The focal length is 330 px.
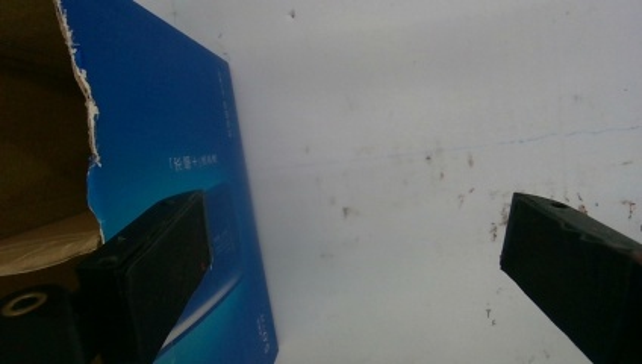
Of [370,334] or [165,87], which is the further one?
[370,334]

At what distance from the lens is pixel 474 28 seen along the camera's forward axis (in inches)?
9.36

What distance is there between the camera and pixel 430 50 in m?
0.243

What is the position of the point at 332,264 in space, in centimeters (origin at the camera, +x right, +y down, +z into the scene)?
(0.9, 6.8, 27.5)

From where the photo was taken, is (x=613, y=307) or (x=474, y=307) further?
(x=474, y=307)

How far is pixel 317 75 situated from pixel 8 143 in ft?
0.631

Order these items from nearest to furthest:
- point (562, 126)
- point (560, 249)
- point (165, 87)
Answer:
point (560, 249) → point (165, 87) → point (562, 126)

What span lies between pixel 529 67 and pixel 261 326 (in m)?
0.280

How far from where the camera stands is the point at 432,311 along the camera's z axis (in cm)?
27.4

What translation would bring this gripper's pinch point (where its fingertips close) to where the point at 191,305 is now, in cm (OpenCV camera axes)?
(-7.2, 5.2, 4.5)

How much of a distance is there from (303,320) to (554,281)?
9.50 inches

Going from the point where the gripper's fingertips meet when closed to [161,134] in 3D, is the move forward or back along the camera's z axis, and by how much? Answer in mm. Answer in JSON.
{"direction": "forward", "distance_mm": 37}

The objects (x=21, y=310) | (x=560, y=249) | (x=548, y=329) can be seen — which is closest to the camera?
(x=21, y=310)

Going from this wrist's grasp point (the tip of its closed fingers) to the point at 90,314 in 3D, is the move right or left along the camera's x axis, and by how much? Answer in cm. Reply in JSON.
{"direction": "left", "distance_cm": 5.2}

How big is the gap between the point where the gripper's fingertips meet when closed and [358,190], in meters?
0.151

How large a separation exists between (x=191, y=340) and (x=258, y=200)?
0.131 m

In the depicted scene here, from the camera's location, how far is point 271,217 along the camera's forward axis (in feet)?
0.896

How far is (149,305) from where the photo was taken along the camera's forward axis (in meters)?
0.067

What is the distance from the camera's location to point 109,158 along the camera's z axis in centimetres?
11.6

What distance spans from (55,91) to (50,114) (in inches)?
0.64

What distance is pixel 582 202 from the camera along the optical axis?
0.250 metres

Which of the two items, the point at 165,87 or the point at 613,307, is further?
the point at 165,87

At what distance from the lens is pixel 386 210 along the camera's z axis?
0.264 meters

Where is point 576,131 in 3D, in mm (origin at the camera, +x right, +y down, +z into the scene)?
(189, -38, 242)

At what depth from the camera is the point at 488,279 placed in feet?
0.871

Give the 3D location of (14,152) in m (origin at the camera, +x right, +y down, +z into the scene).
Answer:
(-0.168, -0.017, 0.179)

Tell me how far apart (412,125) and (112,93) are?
0.647 feet
